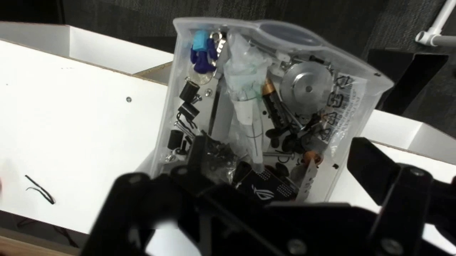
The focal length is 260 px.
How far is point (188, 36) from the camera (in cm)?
20.4
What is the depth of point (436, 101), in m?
1.119
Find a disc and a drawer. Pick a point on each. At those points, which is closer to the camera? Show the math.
Disc: at (303, 78), depth ≈ 21.7 cm
Drawer: at (221, 23), depth ≈ 18.5 cm
Comparison: 18.5 < 21.7
Answer: drawer
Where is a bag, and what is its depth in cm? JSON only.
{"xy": [248, 72], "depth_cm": 20.9}
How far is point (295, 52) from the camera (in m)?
0.204
